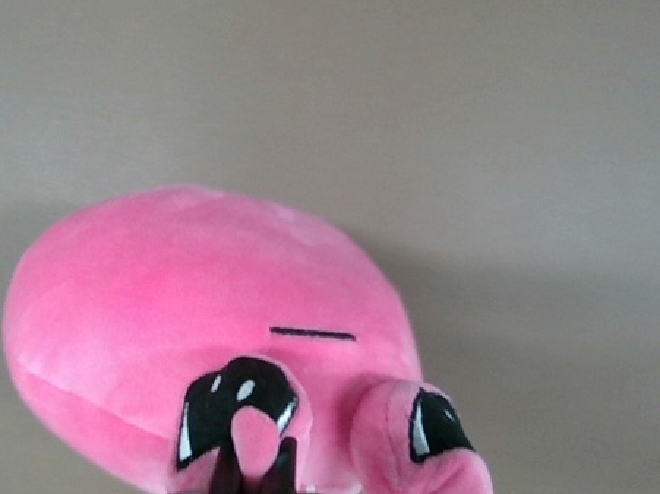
[request] Which lies at the greater depth: point x=255, y=345 or point x=556, y=355?
[reply] point x=556, y=355
[request] Next: point x=97, y=374 or point x=306, y=117, which is closer to the camera?
[reply] point x=97, y=374
[request] Point x=16, y=376 and point x=116, y=103: which is further from the camera?
[reply] point x=116, y=103
[request] I need to know: is point x=31, y=465 over 900 mm from the camera?
[reply] no
